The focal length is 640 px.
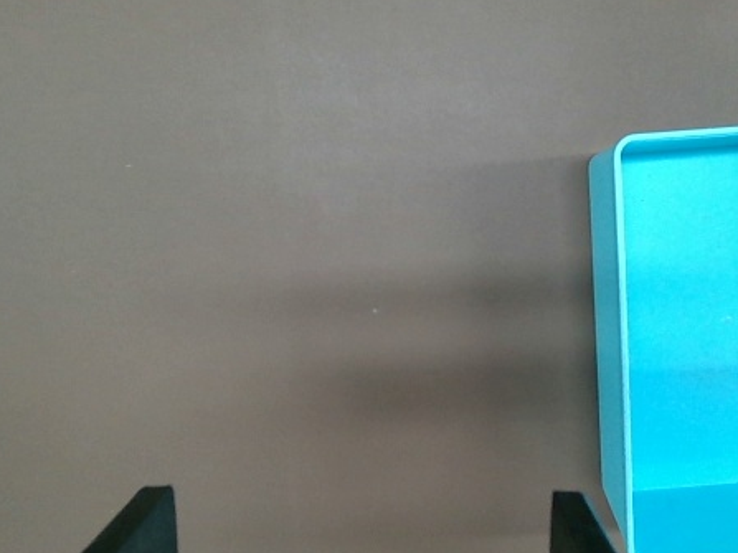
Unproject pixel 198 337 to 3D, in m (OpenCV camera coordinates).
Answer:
(-0.147, 0.053, 0.566)

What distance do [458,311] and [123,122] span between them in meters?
0.322

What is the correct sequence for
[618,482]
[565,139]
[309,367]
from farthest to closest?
1. [309,367]
2. [565,139]
3. [618,482]

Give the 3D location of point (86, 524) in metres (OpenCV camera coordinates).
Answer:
(-0.258, 0.227, 0.600)

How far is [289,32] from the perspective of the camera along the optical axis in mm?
523

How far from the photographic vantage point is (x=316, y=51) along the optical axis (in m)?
0.524

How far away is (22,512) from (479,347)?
44.4 centimetres

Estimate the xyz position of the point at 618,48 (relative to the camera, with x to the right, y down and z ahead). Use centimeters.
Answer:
(20.3, -18.6, 50.6)

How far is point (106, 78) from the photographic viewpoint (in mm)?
539

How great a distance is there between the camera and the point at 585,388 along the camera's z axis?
0.548 m

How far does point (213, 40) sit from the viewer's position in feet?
1.734

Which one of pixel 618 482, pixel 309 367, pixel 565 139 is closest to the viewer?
pixel 618 482

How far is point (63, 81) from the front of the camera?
1.779 ft

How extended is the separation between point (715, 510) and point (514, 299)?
0.242 m

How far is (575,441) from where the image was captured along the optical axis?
555mm

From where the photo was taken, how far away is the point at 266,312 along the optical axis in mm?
558

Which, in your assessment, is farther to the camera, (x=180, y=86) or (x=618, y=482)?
(x=180, y=86)

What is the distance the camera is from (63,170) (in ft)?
1.815

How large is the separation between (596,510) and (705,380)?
15.2cm

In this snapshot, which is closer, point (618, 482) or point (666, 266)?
point (618, 482)

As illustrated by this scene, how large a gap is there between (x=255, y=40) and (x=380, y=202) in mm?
166

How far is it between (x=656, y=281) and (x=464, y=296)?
164mm

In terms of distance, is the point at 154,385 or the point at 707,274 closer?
the point at 707,274
